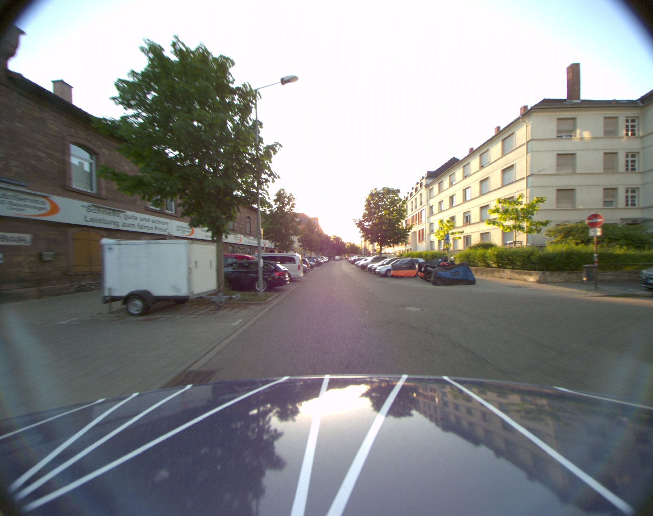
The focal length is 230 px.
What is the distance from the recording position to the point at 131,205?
1228cm

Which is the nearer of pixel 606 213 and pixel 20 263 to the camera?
pixel 20 263

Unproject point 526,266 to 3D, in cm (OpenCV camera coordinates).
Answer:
(1068, 32, 1229)

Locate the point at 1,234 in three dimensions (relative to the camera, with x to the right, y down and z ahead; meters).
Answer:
(-10.81, -0.87, 7.61)

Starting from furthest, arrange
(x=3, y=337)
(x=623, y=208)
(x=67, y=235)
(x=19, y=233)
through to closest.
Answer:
1. (x=623, y=208)
2. (x=67, y=235)
3. (x=19, y=233)
4. (x=3, y=337)

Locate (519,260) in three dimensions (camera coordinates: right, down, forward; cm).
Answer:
(1054, -2, 1259)

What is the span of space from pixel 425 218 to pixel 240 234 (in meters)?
32.6

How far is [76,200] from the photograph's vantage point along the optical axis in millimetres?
9695

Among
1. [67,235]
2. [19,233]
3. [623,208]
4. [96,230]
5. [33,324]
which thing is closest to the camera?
[33,324]

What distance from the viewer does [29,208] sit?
815cm

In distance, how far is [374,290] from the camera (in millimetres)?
11603

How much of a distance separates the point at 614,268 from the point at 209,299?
18339 millimetres

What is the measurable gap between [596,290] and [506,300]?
200 inches

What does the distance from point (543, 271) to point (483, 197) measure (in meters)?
17.7

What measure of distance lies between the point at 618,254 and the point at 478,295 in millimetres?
8420

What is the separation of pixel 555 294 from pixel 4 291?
20304 millimetres

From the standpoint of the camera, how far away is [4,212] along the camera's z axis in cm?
758

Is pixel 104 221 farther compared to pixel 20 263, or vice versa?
pixel 104 221

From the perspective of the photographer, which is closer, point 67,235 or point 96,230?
point 67,235

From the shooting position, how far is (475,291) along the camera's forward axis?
35.2 ft

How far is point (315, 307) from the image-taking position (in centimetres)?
772

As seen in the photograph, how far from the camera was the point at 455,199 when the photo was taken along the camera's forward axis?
1275 inches

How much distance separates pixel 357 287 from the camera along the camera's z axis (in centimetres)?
1274
